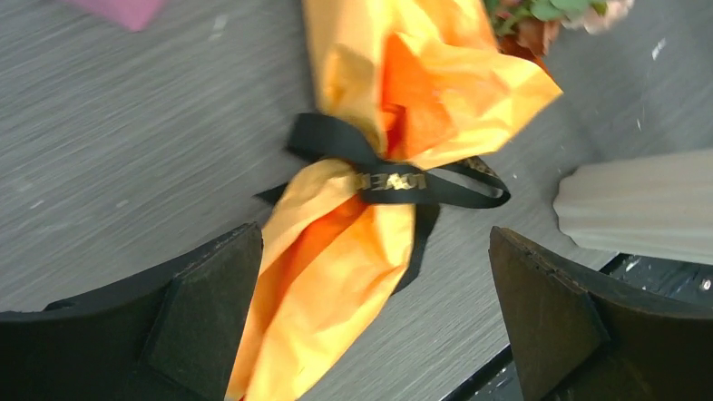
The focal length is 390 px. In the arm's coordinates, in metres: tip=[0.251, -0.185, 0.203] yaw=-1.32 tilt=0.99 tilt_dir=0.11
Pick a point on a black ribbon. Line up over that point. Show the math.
Black ribbon: pixel (393, 182)
Spot straight below the gripper: (337, 229)
Error right in the image ≈ 0.034 m
Error up in the image ≈ 0.031 m
Image right, in the arm's axes = (cos(yaw), sin(yaw)) = (cos(-1.32), sin(-1.32)) = (0.248, -0.969)
Image up, in the arm's axes = (-sin(yaw), cos(yaw)) = (0.969, 0.248)
Move = error right * image right + error up * image up = 0.034 * (0.248, -0.969) + 0.031 * (0.969, 0.248) = (0.038, -0.025) m
New position = tip + move = (0.251, -0.185) + (0.038, -0.025) = (0.289, -0.210) m
Length of the move = sqrt(0.038^2 + (-0.025)^2) = 0.045 m
Lined up before moving (within 0.02 m)? 0.045 >= 0.02, so no
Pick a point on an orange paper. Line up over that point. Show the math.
Orange paper: pixel (416, 81)
Spot straight below the gripper: (337, 229)
Error right in the image ≈ 0.049 m
Error up in the image ≈ 0.100 m
Image right, in the arm's axes = (cos(yaw), sin(yaw)) = (cos(-1.32), sin(-1.32)) = (0.248, -0.969)
Image up, in the arm's axes = (-sin(yaw), cos(yaw)) = (0.969, 0.248)
Move = error right * image right + error up * image up = 0.049 * (0.248, -0.969) + 0.100 * (0.969, 0.248) = (0.109, -0.023) m
New position = tip + move = (0.251, -0.185) + (0.109, -0.023) = (0.360, -0.208) m
Length of the move = sqrt(0.109^2 + (-0.023)^2) = 0.111 m
Lined up before moving (within 0.02 m)? 0.111 >= 0.02, so no
